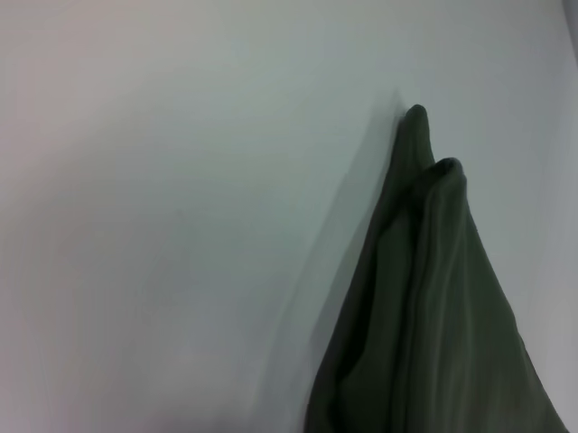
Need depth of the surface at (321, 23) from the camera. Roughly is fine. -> That's 0.25m.
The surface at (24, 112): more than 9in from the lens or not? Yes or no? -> no
